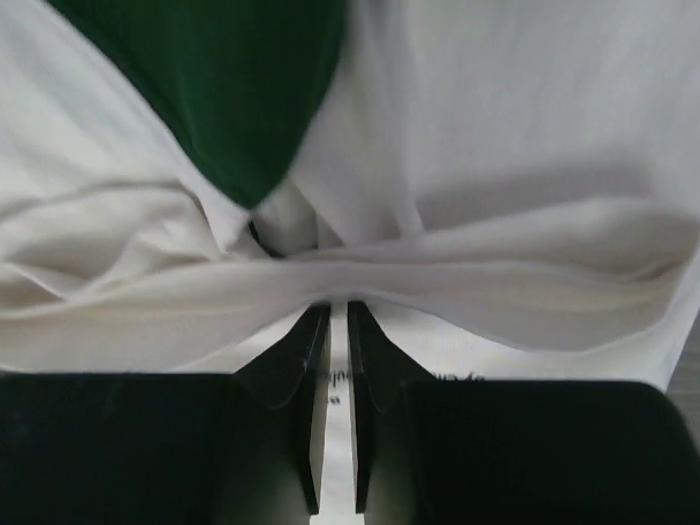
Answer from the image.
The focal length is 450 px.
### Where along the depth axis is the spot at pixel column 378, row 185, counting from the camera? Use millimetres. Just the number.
130

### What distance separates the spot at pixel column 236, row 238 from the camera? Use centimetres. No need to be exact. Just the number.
14

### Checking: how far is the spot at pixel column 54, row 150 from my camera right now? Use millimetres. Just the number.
132

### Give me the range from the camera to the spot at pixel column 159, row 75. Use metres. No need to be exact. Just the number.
0.11

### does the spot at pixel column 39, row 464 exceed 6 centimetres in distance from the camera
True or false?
false

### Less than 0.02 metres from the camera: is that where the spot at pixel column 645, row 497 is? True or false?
false

